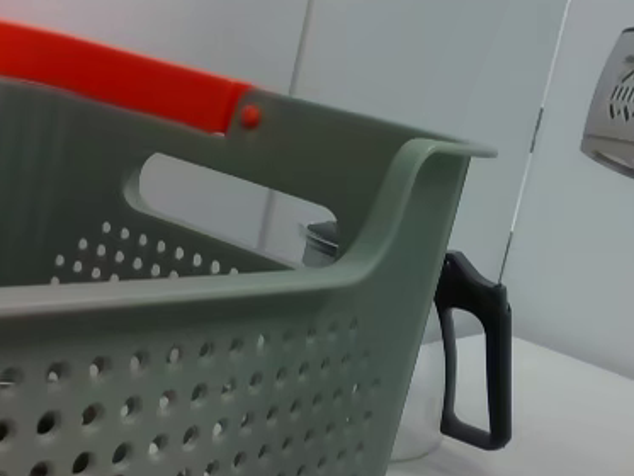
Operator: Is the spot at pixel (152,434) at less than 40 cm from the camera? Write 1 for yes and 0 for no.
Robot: 1
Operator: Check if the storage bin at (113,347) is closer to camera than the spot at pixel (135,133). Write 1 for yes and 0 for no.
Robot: 1
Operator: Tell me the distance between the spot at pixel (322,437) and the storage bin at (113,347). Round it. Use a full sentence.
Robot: A string stretched from the spot at pixel (322,437) to the storage bin at (113,347) would measure 10 cm.
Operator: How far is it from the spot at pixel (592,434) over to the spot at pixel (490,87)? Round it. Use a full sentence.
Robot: The spot at pixel (592,434) and the spot at pixel (490,87) sit about 29 cm from each other.
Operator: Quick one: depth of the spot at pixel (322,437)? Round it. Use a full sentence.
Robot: The photo places the spot at pixel (322,437) at a depth of 29 cm.
